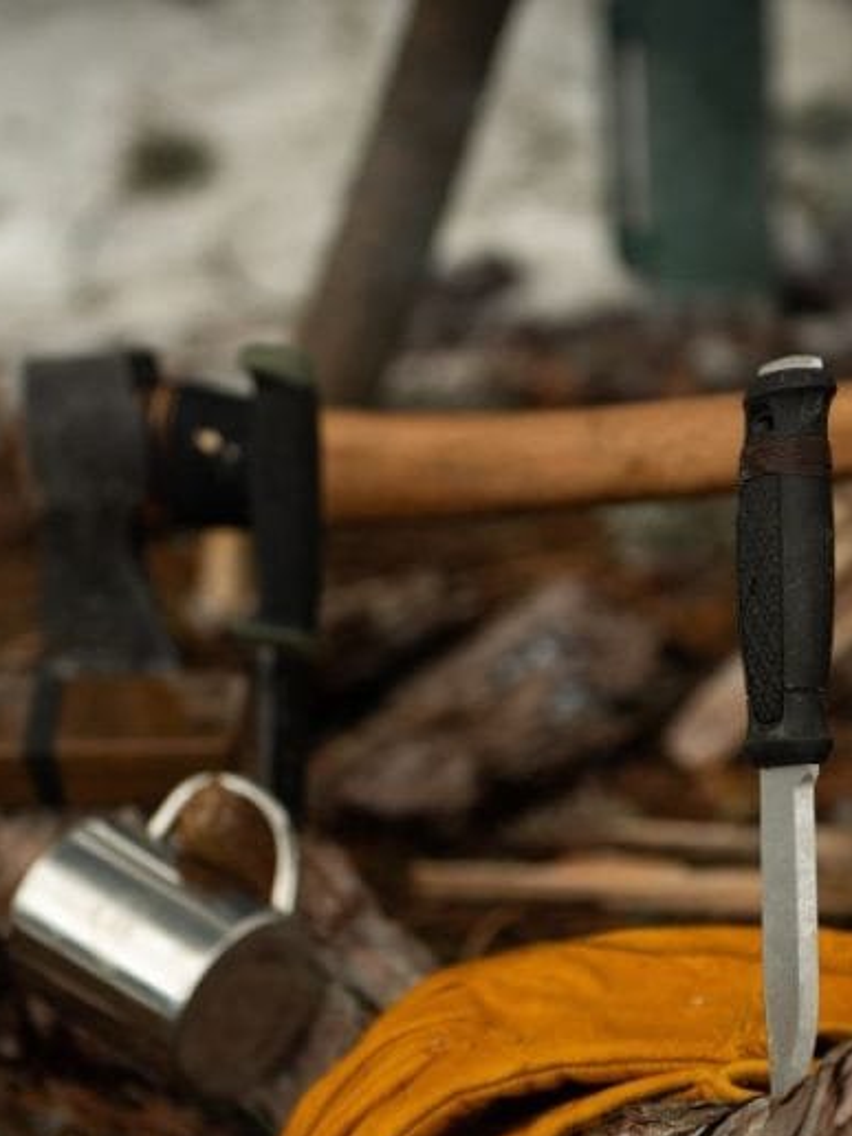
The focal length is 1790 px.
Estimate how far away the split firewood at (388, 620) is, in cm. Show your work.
Edges: (315, 665), (479, 583)
Real size ≈ 37.7 cm
Apparent size = √((479 - 315)² + (665 - 583)²) = 183 px
Depth = focal length · real size / apparent size = 1790 · 37.7 / 183 = 368.8 cm
